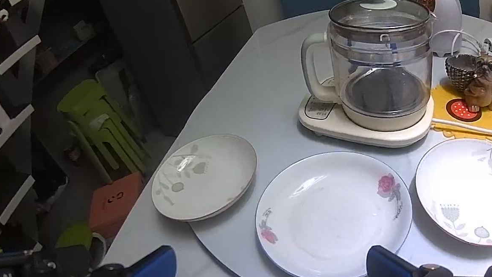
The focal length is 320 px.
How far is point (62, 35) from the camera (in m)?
1.750
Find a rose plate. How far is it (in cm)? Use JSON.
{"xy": [332, 216], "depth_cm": 39.5}
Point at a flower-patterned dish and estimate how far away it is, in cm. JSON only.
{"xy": [476, 197], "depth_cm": 37.5}
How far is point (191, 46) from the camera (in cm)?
141.6
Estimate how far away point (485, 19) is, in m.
1.287
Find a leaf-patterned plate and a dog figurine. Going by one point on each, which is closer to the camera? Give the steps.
Leaf-patterned plate: pixel (205, 182), depth ≈ 53.0 cm
Dog figurine: pixel (483, 80), depth ≈ 43.7 cm
Depths: 43.7 < 53.0
Closer to the camera: dog figurine
